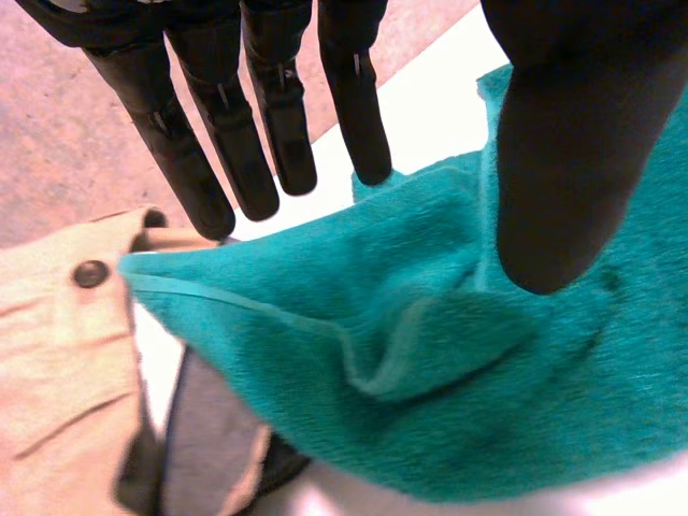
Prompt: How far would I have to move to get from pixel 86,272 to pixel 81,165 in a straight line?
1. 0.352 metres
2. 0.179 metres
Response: 1

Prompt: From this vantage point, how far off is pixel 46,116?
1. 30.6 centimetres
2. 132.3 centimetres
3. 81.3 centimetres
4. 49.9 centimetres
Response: 4

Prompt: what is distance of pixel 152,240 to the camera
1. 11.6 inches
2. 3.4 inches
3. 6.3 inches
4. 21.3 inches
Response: 1

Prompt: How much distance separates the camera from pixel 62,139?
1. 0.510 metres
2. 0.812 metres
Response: 1

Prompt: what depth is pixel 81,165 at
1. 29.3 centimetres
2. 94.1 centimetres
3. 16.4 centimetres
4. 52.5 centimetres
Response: 4

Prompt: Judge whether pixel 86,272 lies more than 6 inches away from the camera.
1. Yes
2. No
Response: 1

